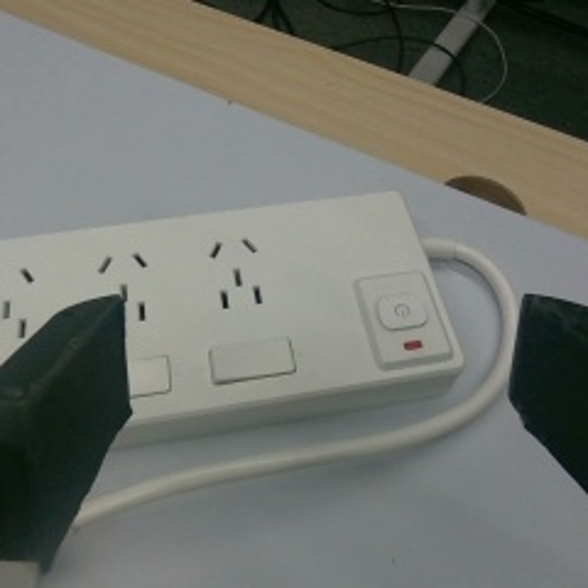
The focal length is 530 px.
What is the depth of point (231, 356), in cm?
19.2
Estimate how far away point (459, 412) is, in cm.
19.7
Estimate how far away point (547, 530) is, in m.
0.186
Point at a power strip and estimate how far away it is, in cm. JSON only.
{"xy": [287, 319], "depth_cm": 20.0}
